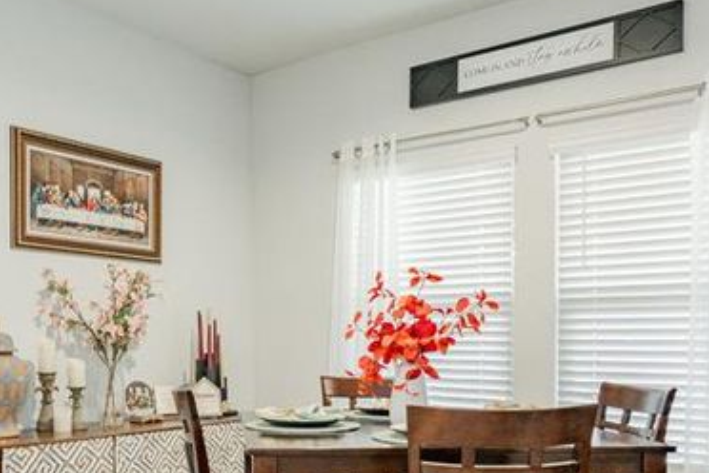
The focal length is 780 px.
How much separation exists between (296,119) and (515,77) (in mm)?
1299

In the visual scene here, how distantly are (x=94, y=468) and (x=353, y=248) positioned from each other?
1.85 metres

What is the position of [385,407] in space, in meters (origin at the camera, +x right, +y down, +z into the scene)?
(0.12, 0.69, 3.14)

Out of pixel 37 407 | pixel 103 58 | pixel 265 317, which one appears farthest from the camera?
pixel 265 317

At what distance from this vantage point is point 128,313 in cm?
369

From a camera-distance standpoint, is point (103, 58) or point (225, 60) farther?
point (225, 60)

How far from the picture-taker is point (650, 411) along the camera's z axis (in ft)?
8.45

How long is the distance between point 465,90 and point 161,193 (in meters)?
1.60

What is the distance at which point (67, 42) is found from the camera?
12.2 feet

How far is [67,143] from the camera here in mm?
3611

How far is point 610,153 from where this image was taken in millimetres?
3706

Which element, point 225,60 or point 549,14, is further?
point 225,60

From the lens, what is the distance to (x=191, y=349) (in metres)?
4.19

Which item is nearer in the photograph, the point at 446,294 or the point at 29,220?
the point at 29,220

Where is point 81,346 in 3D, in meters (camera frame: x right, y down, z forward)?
(-1.31, 0.52, 3.58)

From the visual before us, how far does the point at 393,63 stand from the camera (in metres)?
4.34

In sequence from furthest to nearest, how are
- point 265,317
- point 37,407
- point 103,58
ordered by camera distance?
1. point 265,317
2. point 103,58
3. point 37,407

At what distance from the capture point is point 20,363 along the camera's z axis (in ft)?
9.56

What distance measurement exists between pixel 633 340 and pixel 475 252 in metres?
0.83

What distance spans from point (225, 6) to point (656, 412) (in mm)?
2659

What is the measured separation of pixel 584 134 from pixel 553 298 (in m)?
0.73

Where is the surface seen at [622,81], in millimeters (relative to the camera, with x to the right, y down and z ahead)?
(1109, -626, 3705)

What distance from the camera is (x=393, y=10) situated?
407 cm
